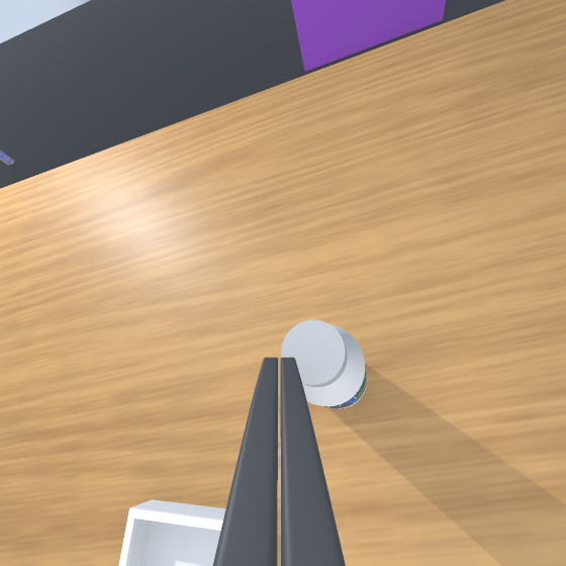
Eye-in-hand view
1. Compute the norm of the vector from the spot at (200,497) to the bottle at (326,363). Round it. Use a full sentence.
Between the spot at (200,497) and the bottle at (326,363), the distance is 0.19 m.
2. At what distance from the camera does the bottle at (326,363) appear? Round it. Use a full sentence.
The range from the camera to the bottle at (326,363) is 0.14 m.
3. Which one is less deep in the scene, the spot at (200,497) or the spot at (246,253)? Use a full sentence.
The spot at (200,497) and the spot at (246,253) differ in depth, and the closer of them is the spot at (200,497).
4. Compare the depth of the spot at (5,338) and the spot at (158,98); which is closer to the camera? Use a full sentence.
Looking at the spot at (5,338) and the spot at (158,98), what sits nearer the lens is the spot at (5,338).
